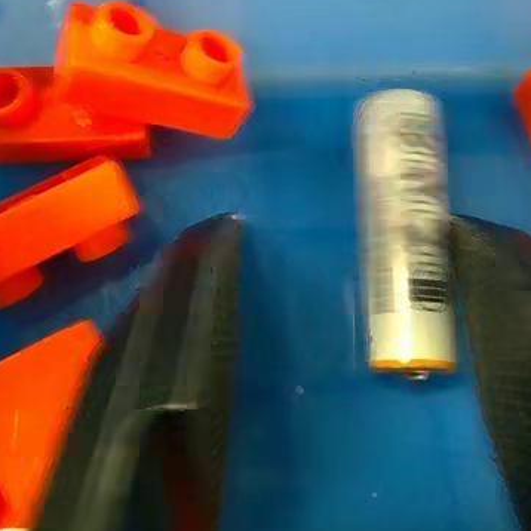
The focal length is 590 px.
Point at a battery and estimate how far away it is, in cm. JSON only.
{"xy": [398, 140], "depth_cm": 10.6}
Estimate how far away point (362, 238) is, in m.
0.11
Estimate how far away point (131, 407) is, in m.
0.06
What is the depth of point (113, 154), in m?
0.11
